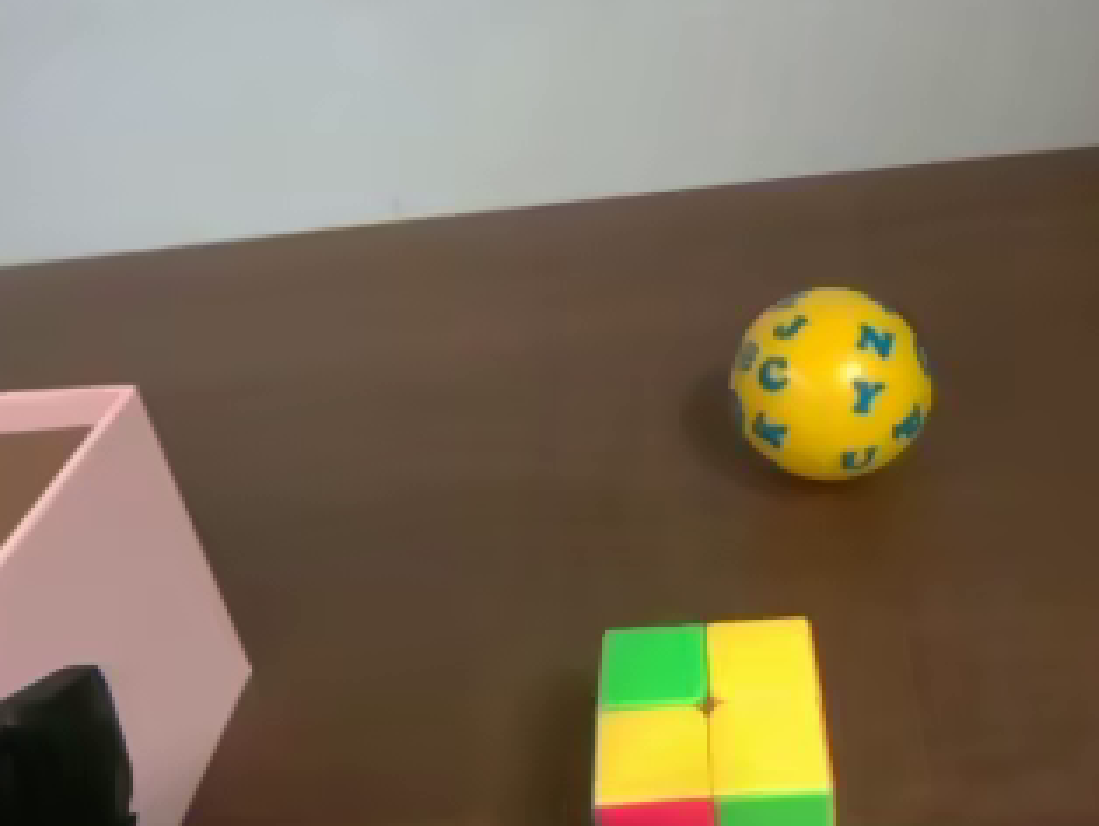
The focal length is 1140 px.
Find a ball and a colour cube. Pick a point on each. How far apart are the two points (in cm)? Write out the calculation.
Ball: at (831, 365), depth ≈ 35.6 cm
Colour cube: at (715, 771), depth ≈ 23.3 cm
Offset in the image plane ≈ 8.8 cm
Depth offset = 35.6 - 23.3 = 12.3 cm
Total distance = √(offset in the image plane² + depth offset²) = √(8.8² + 12.3²) = 15.1 cm
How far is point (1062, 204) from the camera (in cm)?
56.9
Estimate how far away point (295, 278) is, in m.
0.577
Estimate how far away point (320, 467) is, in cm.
43.1
